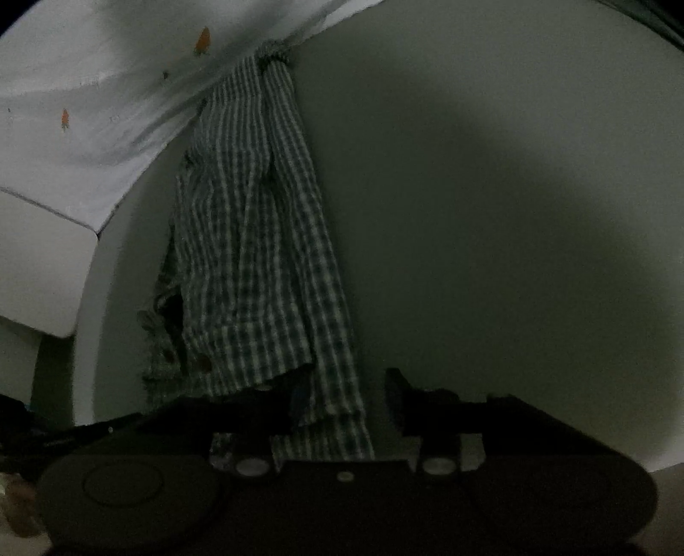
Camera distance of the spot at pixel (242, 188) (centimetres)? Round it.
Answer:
23
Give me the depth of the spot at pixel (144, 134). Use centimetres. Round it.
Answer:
59
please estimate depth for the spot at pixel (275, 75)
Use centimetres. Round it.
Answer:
36
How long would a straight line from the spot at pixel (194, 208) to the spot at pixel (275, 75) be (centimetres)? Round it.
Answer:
27
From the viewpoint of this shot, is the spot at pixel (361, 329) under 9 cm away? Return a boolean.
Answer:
false
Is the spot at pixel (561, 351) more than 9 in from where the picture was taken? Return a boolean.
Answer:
false
